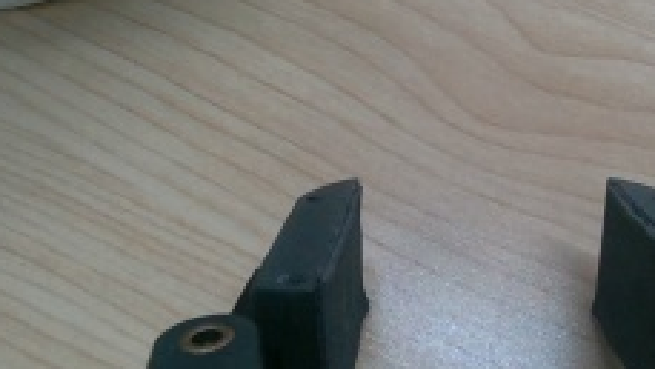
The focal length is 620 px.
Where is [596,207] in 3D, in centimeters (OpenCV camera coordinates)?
(5.2, 0.4, 11.4)

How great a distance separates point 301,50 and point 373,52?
17 mm

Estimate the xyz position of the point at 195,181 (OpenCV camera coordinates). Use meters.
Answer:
(-0.026, -0.001, 0.131)

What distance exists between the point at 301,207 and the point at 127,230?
0.167 feet

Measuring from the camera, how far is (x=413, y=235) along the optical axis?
117 mm

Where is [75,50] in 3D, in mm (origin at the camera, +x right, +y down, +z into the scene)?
(-58, -31, 157)

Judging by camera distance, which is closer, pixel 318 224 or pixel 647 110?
pixel 318 224

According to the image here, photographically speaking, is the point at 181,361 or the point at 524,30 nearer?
the point at 181,361

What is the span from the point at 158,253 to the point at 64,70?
0.186 feet

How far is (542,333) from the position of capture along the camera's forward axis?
4.04 inches

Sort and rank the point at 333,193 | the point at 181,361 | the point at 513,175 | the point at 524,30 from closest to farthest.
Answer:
the point at 181,361 < the point at 333,193 < the point at 513,175 < the point at 524,30

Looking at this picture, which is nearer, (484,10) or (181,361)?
(181,361)

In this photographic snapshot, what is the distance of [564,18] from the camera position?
0.463ft

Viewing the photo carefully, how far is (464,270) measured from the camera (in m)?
0.111

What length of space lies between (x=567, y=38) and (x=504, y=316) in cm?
7.0

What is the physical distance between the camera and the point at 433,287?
11.0cm

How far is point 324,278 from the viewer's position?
71mm

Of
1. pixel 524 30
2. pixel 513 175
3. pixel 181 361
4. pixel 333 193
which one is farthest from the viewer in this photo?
pixel 524 30

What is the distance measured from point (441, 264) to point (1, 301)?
8.0 centimetres

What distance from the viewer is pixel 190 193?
130 mm

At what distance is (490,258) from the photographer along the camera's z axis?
11.2 centimetres

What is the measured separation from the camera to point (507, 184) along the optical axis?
0.120m

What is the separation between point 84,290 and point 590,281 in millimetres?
92
